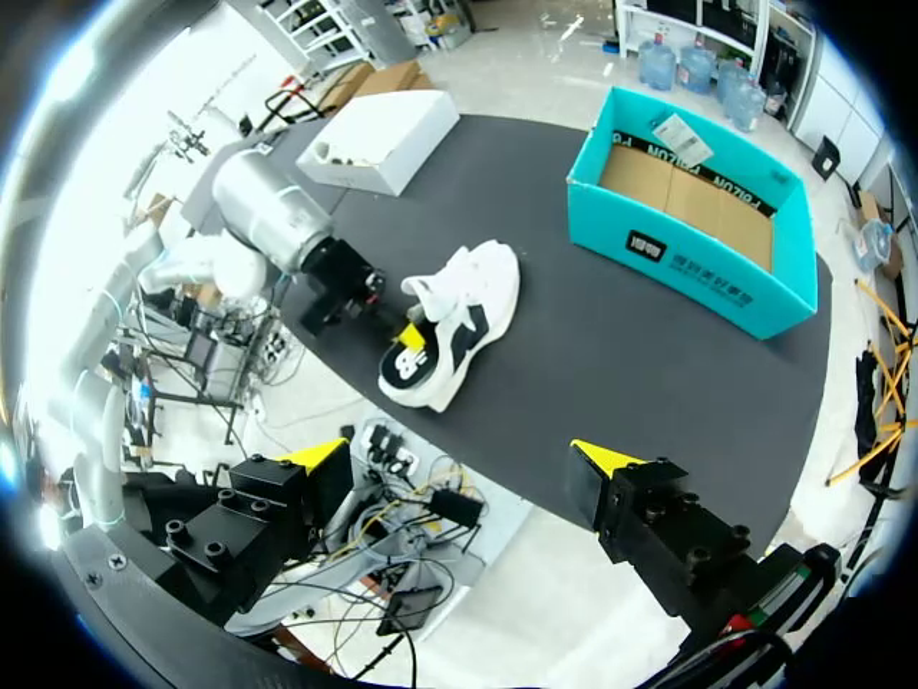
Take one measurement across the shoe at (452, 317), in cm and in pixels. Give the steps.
Physical size ≈ 23.9 cm
Opposite edges: (429, 406), (470, 251)
Apparent size = √((470 - 429)² + (406 - 251)²) = 160 px
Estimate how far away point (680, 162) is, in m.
0.408
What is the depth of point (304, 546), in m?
0.071
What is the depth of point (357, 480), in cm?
106.5
